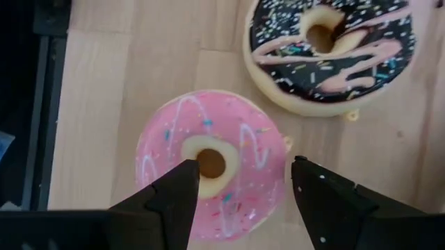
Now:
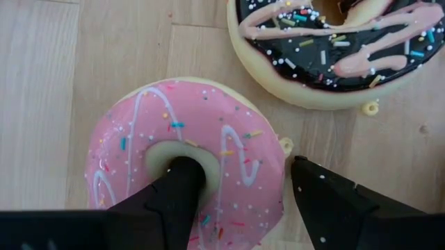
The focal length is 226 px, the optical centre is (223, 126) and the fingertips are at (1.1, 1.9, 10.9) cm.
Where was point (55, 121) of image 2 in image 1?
[108, 121]
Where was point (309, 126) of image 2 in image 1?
[306, 129]
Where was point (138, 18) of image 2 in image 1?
[173, 45]
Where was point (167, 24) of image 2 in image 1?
[195, 49]
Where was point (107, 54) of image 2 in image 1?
[149, 72]
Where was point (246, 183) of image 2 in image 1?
[259, 167]
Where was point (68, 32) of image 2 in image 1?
[120, 55]
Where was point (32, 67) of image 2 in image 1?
[93, 80]
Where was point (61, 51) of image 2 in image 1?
[115, 69]
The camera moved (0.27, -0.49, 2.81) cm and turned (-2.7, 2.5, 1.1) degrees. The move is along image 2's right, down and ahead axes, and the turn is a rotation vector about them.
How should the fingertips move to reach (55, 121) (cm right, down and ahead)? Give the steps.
Same point in image 1: (108, 121)
Lens distortion: small
Corrected for the turn = (108, 121) rotated by (2.7, -2.5, -1.1) degrees = (95, 112)
Shift in x = 95 − 55 = 40 px
Pixels from centre = 95 − 223 = -128 px
Depth = (focal length × move right − pixels from centre × move ahead) / shift = (226 × 0.27 − (-128) × 2.81) / 40 = (61.02 − (-359.68)) / 40 = 420.7 / 40 = 10.5 cm
Right of the camera = (x − centre x) × depth / focal length = (55 − 223) × 10.5 / 226 = -7.8 cm
Down from the camera = (y − centre y) × depth / focal length = (121 − 126) × 10.5 / 226 = -0.2 cm
Offset = (right, down, depth) − fingertips = (-7.8, -0.2, 10.5) − (1.1, 1.9, 10.9) = (-8.9, -2.1, -0.4) cm
If I closed now, would that point be between the fingertips? no
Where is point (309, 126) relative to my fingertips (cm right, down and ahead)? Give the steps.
Same point in image 1: (306, 129)
Lens distortion: small
Corrected for the turn = (306, 129) rotated by (2.7, -2.5, -1.1) degrees = (295, 117)
Shift in x = 295 − 309 = -14 px
Pixels from centre = 295 − 223 = 72 px
Depth = (focal length × move right − pixels from centre × move ahead) / shift = (226 × 0.27 − 72 × 2.81) / (-14) = (61.02 − 202.32) / (-14) = -141.3 / (-14) = 10.1 cm
Right of the camera = (x − centre x) × depth / focal length = (309 − 223) × 10.1 / 226 = 3.8 cm
Down from the camera = (y − centre y) × depth / focal length = (126 − 126) × 10.1 / 226 = 0.0 cm
Offset = (right, down, depth) − fingertips = (3.8, 0.0, 10.1) − (1.1, 1.9, 10.9) = (2.7, -1.9, -0.8) cm
If I closed now, would that point be between the fingertips? no
